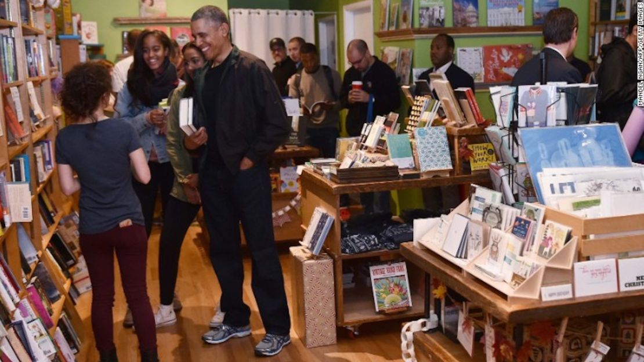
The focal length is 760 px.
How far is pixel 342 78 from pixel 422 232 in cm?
580

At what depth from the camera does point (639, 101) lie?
10.7 feet

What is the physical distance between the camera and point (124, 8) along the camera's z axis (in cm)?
856

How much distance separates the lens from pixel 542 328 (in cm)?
243

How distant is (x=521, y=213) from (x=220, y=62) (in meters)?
1.73

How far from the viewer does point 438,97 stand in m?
3.92

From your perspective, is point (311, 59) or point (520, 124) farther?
point (311, 59)

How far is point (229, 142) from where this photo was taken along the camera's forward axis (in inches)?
144

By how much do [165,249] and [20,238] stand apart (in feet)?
2.47

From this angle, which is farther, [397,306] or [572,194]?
[397,306]

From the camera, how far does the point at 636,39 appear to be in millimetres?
4336

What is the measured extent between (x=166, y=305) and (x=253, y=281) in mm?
717

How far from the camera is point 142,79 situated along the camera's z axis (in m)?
4.23

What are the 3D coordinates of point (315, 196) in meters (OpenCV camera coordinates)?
(-0.03, 0.09, 4.29)

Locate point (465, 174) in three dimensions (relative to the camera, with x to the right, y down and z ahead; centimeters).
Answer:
(74, -3, 393)

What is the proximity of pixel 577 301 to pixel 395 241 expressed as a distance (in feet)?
5.89

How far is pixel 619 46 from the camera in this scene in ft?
14.4

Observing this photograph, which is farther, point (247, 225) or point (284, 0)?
point (284, 0)

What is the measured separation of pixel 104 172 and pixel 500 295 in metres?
1.74

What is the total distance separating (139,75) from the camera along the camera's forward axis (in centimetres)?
422

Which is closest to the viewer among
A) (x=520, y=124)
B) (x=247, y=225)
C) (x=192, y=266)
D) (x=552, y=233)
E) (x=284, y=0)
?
(x=552, y=233)

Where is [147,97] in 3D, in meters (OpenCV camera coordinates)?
(-0.97, -0.47, 4.25)

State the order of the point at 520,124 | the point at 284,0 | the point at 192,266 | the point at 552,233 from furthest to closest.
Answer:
the point at 284,0 → the point at 192,266 → the point at 520,124 → the point at 552,233
